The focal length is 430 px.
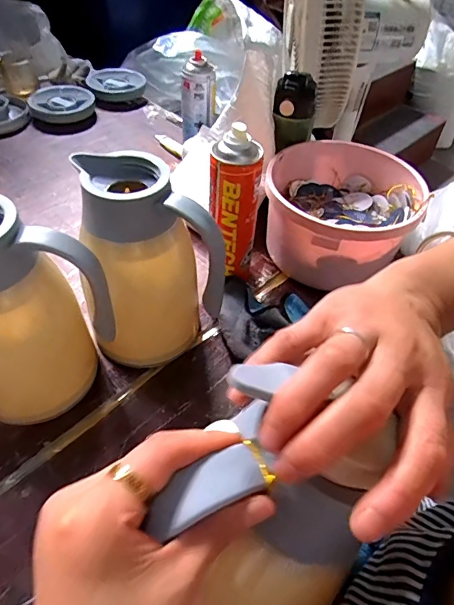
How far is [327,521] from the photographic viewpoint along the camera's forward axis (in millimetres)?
206

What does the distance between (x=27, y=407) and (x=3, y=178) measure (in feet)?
1.742

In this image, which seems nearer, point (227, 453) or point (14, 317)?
point (227, 453)

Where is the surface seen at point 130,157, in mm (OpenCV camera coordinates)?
(-98, -148, 436)

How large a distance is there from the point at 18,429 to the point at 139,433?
0.135 m

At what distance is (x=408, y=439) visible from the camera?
0.616ft

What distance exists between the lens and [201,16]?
1.616 metres

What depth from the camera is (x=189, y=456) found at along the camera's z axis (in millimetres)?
198

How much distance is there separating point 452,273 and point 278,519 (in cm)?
18.7

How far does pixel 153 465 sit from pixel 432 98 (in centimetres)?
247.3

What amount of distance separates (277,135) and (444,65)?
189.6 cm

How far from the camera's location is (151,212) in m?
0.398

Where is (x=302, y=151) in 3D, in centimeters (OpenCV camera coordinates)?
(11.9, -23.8, 67.6)

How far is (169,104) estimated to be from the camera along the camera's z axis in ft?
5.598

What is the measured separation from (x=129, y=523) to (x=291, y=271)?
0.510 m

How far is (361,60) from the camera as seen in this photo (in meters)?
0.793

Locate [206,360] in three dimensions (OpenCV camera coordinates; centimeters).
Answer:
(-2.6, 7.5, 55.2)

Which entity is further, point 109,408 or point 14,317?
point 109,408

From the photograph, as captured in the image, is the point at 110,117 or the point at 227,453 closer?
the point at 227,453

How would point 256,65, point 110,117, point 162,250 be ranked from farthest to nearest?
point 110,117 → point 256,65 → point 162,250

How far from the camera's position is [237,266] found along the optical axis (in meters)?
0.610

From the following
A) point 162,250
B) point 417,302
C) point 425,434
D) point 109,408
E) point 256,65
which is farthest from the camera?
point 256,65

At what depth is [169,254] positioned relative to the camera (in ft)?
1.467
